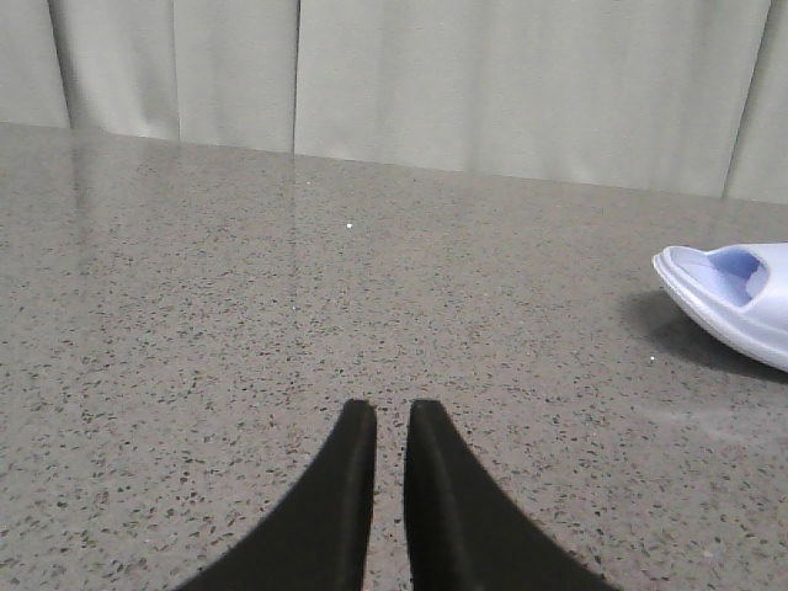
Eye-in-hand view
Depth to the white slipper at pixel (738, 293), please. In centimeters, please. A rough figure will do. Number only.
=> 31
